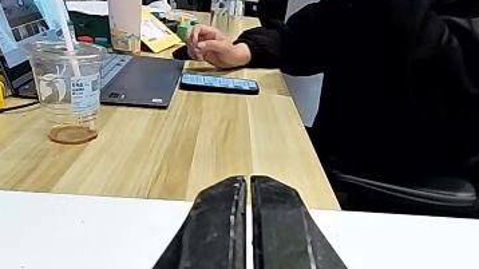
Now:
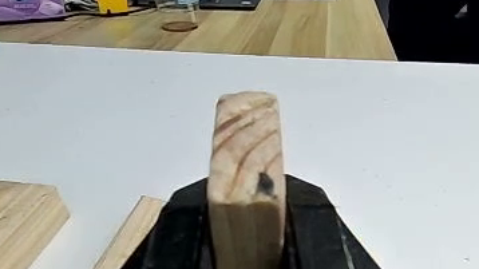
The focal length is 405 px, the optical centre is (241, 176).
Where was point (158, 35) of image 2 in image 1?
[42, 150]
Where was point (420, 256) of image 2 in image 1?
out of view
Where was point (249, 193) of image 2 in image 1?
moved
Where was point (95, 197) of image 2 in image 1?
out of view
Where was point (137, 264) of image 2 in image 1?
on the gripper
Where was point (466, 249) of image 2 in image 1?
out of view
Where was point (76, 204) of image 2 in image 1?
out of view
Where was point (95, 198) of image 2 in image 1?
out of view
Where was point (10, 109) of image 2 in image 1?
out of view
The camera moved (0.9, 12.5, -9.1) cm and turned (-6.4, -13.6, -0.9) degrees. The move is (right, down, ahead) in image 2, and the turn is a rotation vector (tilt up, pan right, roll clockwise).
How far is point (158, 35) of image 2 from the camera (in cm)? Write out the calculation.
Same point in image 1: (42, 150)
Lens distortion: small
Without the rotation = (42, 150) rotated by (6.4, 13.6, 0.9) degrees = (150, 106)
Shift in y = 106 - 35 = 71 px
Pixels from centre = 106 - 176 = -70 px
Depth = (focal length × move down - pixels from centre × move ahead) / shift = (405 × 12.5 - (-70) × (-9.1)) / 71 = (5062.5 - 637) / 71 = 4425.5 / 71 = 62.3 cm
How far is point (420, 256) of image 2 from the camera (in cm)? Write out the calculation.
Same point in image 1: out of view, so can't triangulate
Estimated depth ≈ 21.9 cm
